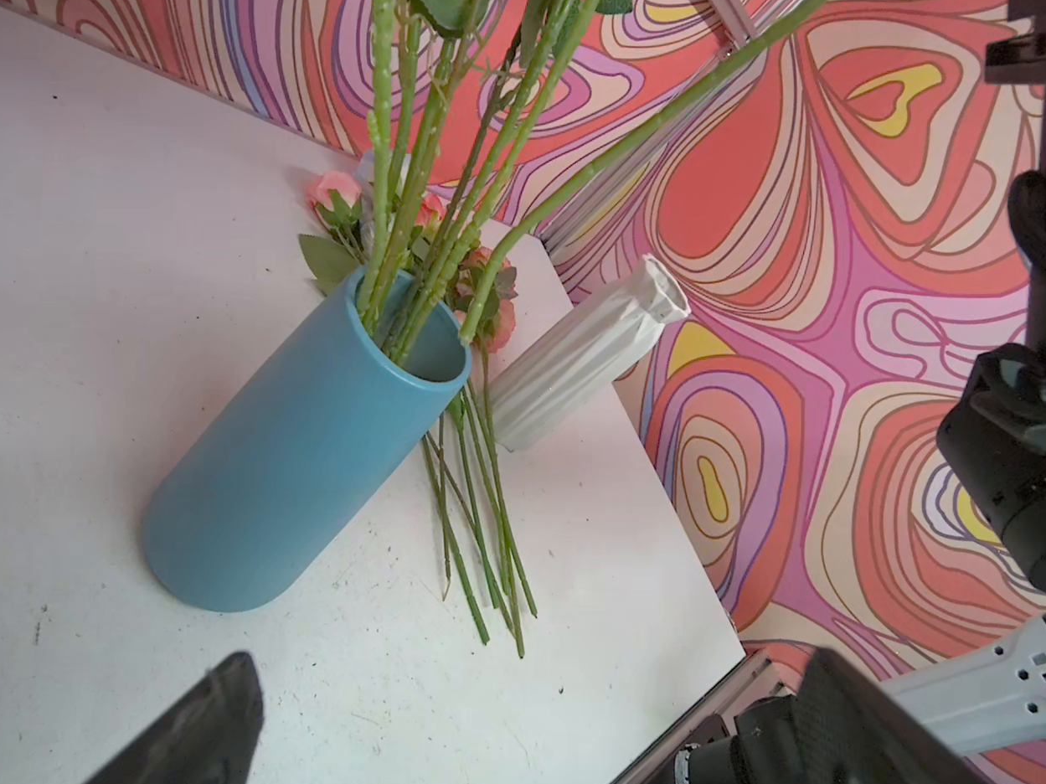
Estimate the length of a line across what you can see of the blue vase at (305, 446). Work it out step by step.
True span: about 8.0 cm
Endpoints: (241, 390), (367, 501)
Span in pixels = sqrt((367 - 241)^2 + (501 - 390)^2) = 168 px
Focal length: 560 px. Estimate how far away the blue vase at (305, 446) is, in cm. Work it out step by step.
Distance from the camera = focal length * true span / span in pixels = 560 * 8.0 / 168 = 26.7 cm
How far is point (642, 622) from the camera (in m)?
0.617
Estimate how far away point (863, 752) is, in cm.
7.8
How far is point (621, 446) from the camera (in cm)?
81.1
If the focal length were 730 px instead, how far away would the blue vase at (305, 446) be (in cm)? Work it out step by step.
Distance from the camera = focal length * true span / span in pixels = 730 * 8.0 / 168 = 34.8 cm
